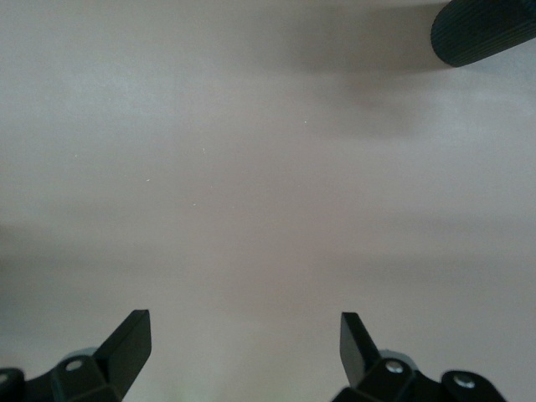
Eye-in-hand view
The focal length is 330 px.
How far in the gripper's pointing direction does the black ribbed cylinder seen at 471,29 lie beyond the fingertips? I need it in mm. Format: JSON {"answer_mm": 239}
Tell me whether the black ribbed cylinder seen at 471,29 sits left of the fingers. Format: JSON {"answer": false}
